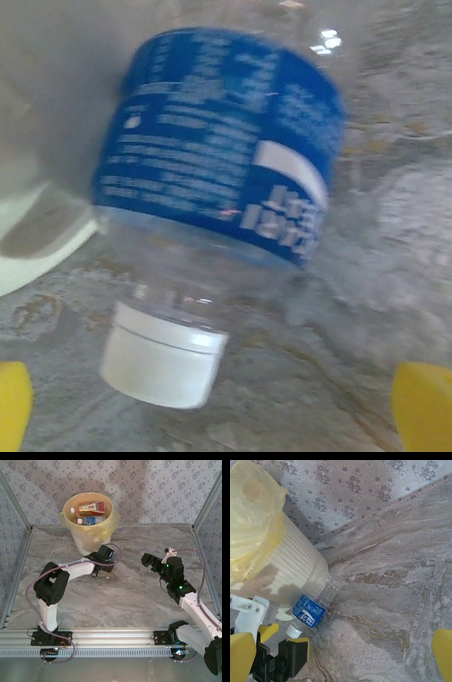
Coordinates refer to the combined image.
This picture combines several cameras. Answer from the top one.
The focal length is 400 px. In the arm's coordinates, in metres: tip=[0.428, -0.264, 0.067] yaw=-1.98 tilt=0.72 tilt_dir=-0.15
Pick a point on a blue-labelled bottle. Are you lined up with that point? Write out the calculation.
Blue-labelled bottle: at (219, 175)
Spot straight below the gripper: (215, 382)
Error right in the picture ≈ 0.007 m
Error up in the picture ≈ 0.044 m
Picture right, in the arm's axes = (cos(yaw), sin(yaw)) = (cos(-1.98), sin(-1.98)) = (-0.398, -0.917)
Picture up, in the arm's axes = (-sin(yaw), cos(yaw)) = (0.917, -0.398)
Move = error right · picture right + error up · picture up = 0.007 · (-0.398, -0.917) + 0.044 · (0.917, -0.398) = (0.038, -0.024) m
New position = tip + move = (0.428, -0.264) + (0.038, -0.024) = (0.466, -0.288) m
Length of the move = √(0.038² + (-0.024)²) = 0.045 m
Lined up (within 0.02 m)? 0.045 ≥ 0.02, so no
